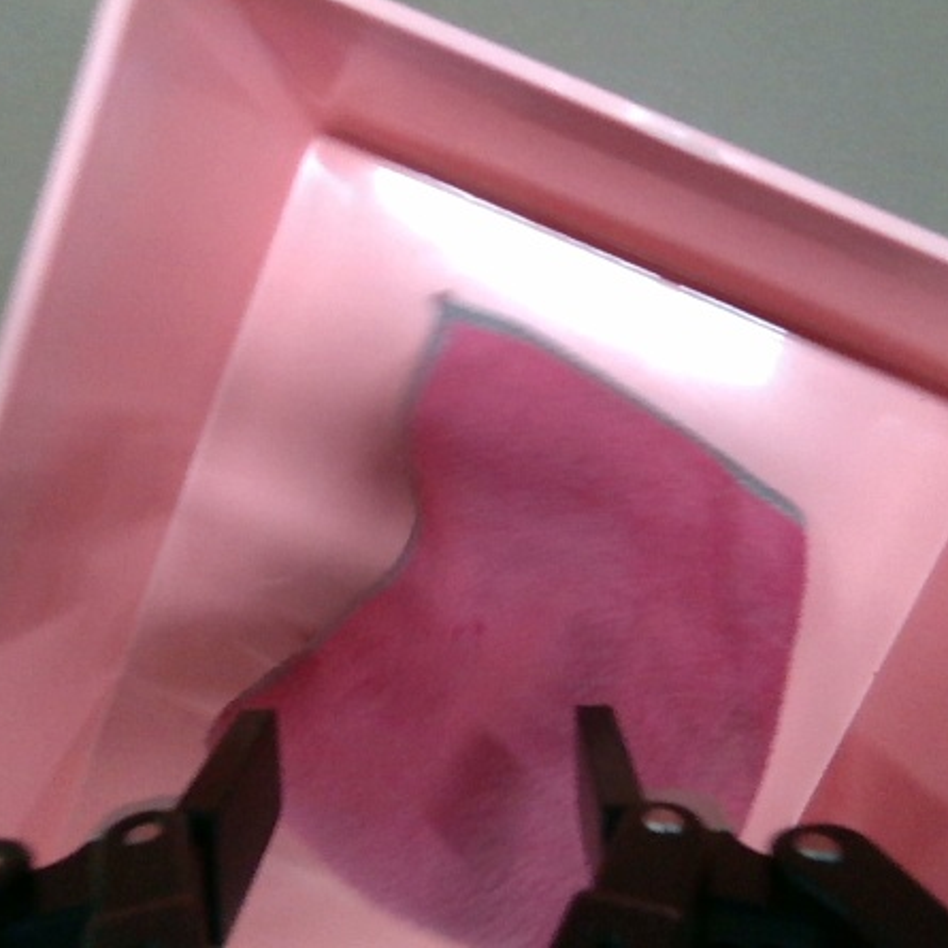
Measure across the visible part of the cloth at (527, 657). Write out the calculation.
Physical size ≈ 12.9 cm
Opposite edges: (391, 586), (760, 781)
Size in pixels = √((760 - 391)² + (781 - 586)²) = 417 px
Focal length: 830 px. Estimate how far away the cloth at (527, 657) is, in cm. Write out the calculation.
Distance = focal length · physical size / size in pixels = 830 · 12.9 / 417 = 25.7 cm
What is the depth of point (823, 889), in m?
0.097
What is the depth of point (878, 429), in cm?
24.3
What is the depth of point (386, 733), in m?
0.239
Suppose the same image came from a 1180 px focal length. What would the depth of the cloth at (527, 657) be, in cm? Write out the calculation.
Distance = focal length · physical size / size in pixels = 1180 · 12.9 / 417 = 36.5 cm
